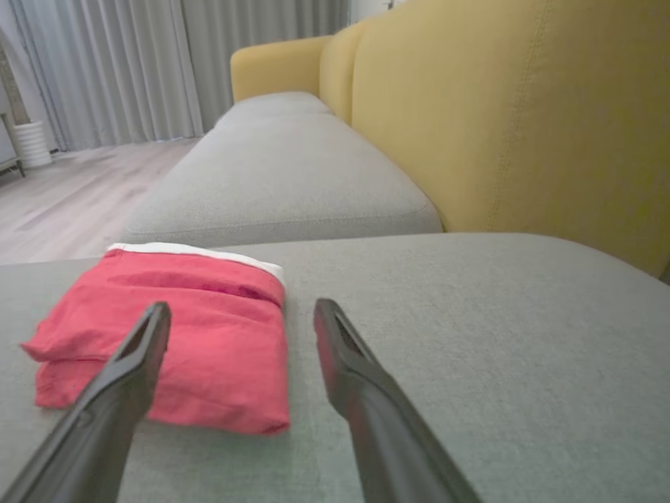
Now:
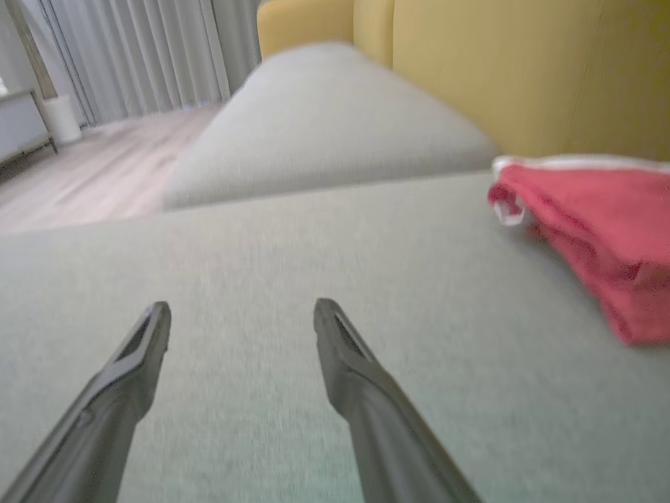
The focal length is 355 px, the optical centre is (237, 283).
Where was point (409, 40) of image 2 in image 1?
[365, 100]
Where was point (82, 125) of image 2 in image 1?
[53, 151]
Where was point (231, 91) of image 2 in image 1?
[204, 129]
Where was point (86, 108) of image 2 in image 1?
[58, 134]
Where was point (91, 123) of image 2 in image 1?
[62, 149]
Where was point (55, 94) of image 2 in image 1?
[27, 119]
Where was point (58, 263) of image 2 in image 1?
[0, 308]
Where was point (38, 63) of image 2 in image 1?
[12, 88]
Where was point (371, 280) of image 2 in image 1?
[297, 344]
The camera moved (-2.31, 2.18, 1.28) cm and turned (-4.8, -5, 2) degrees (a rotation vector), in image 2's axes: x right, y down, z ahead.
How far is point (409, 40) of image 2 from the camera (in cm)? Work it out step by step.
In image 1: (365, 100)
Lens distortion: small
Corrected for the turn = (365, 100) rotated by (4.8, 5, -2) degrees = (401, 47)
Shift in x = 401 - 409 = -8 px, too small to triangulate
Depth ≈ 104.6 cm
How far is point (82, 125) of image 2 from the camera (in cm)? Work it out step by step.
In image 1: (53, 151)
Lens distortion: small
Corrected for the turn = (53, 151) rotated by (4.8, 5, -2) degrees = (80, 128)
Shift in y = 128 - 125 = 3 px, too small to triangulate
Depth ≈ 376.3 cm
